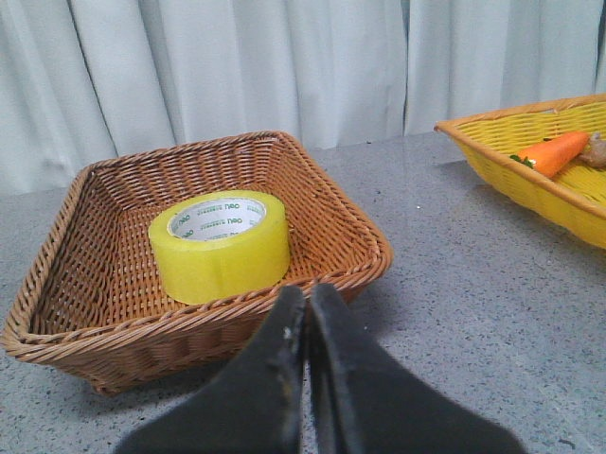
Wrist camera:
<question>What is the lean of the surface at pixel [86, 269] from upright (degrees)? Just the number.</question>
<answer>28</answer>
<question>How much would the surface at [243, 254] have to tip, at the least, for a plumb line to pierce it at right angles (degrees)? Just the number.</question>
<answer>81</answer>
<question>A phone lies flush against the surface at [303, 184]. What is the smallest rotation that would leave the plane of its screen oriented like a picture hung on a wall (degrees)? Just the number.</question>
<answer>26</answer>
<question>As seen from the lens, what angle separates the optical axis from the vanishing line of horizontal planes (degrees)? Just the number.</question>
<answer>28</answer>
